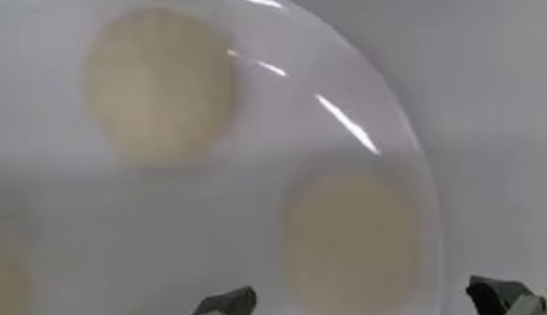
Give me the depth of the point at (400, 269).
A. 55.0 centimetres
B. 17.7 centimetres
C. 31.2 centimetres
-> C.
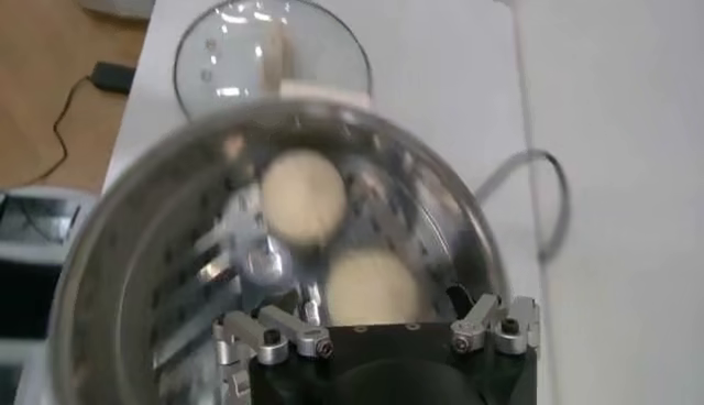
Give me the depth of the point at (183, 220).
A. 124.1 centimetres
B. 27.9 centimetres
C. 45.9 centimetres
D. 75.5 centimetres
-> B.
